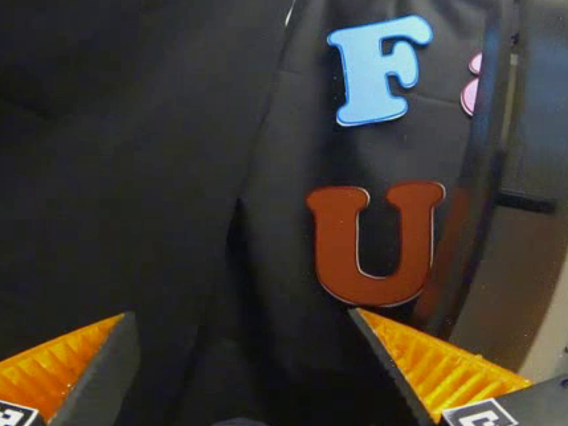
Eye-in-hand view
which is deeper pixel (319, 241) or pixel (53, 128) The more distant is pixel (319, 241).
Give me the depth of pixel (250, 384). It's about 79.9cm away.
I want to know how far pixel (23, 377) is from the camera. I'd say 9.7cm.
Tell me the distance from the viewpoint to pixel (307, 167). Close to 83.9cm.
How far would I have to move to get from pixel (250, 384) to pixel (23, 377) in a straight line? Just about 77.9cm.
